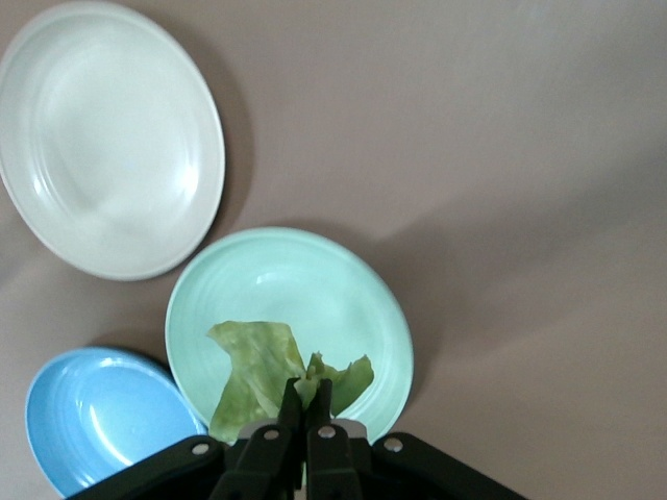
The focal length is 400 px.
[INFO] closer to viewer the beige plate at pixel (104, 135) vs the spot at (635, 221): the spot at (635, 221)
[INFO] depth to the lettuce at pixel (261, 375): 16.5 centimetres
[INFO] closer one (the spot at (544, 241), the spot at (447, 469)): the spot at (447, 469)
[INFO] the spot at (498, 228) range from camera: 27.2 centimetres
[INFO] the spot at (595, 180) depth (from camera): 25.3 centimetres
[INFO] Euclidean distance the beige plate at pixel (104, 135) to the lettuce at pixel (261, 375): 25.2 centimetres
